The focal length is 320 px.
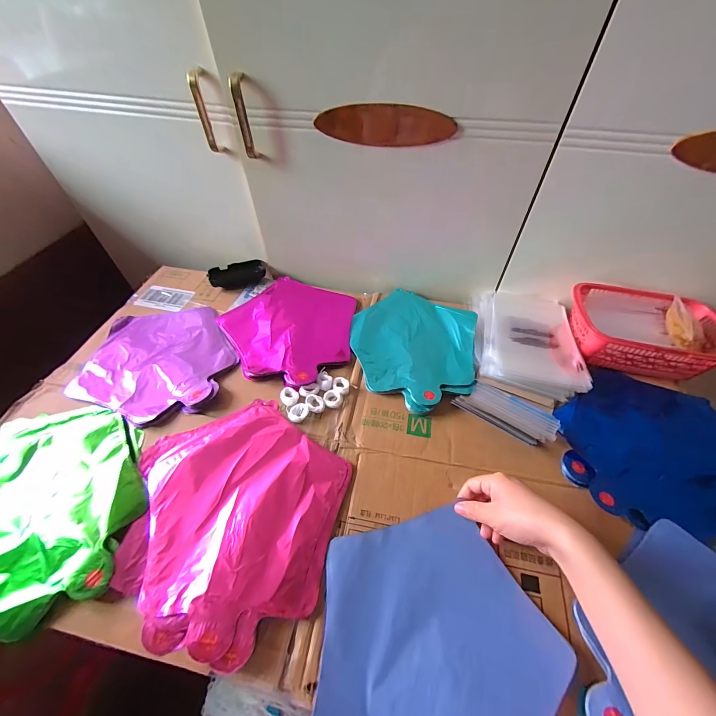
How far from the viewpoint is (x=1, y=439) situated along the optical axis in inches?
17.98

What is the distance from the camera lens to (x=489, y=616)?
328 mm

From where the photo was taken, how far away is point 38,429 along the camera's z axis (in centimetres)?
46.6

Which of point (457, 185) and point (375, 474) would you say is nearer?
point (375, 474)

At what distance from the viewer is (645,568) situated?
0.35 m

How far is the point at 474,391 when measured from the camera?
19.13 inches

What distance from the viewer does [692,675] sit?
0.727ft

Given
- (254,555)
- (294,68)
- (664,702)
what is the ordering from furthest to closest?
(294,68) → (254,555) → (664,702)

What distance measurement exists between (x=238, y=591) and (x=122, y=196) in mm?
1010

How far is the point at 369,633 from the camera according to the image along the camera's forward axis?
32.4 cm

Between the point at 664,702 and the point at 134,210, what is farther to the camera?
the point at 134,210

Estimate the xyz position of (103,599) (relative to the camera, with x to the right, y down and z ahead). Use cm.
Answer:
(-26.5, 25.2, 33.8)

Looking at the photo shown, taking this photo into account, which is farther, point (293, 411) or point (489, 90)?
point (489, 90)

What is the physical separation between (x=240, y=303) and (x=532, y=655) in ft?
2.11

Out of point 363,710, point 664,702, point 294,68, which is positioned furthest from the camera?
point 294,68

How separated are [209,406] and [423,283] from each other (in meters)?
0.48

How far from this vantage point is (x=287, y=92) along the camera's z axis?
52.7 centimetres

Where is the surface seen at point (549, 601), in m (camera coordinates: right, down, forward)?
(0.201, 0.256, 0.341)

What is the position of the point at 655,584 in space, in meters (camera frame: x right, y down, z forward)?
(0.319, 0.242, 0.347)

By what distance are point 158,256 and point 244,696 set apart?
3.515 feet

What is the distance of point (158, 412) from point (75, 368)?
8.35 inches

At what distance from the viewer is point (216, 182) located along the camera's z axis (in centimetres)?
105.6

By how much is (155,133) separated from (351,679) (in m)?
1.21
